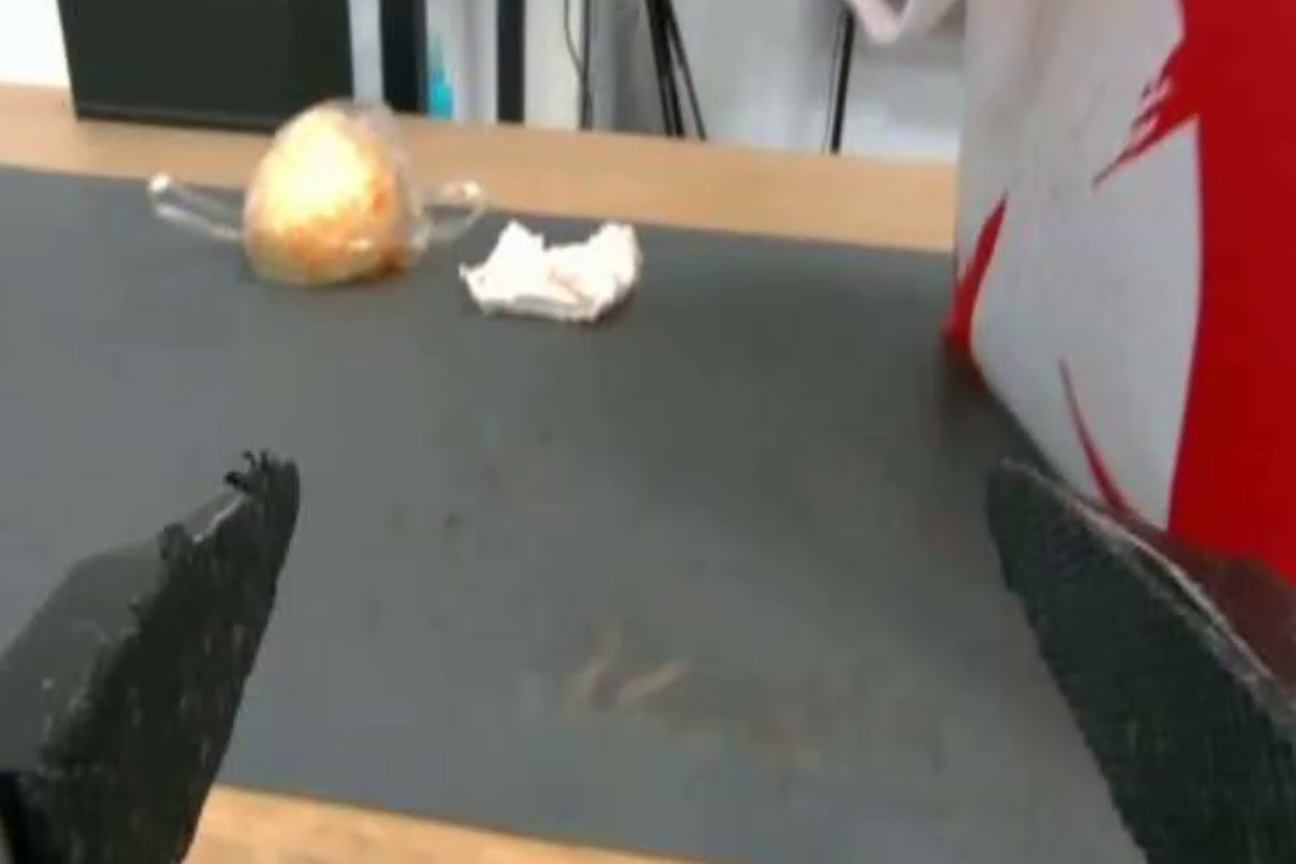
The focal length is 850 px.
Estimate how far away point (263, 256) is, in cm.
42.0
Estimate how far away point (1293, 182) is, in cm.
16.8
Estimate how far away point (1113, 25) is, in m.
0.201
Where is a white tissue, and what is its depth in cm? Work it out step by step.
Pixel: (573, 283)
Endpoints: (460, 270), (638, 273)
Size in the image = √((638 − 460)² + (273 − 270)²) = 178 px
Real size ≈ 9.1 cm
Depth = focal length × real size ÷ size in the image = 850 × 9.1 ÷ 178 = 43.5 cm
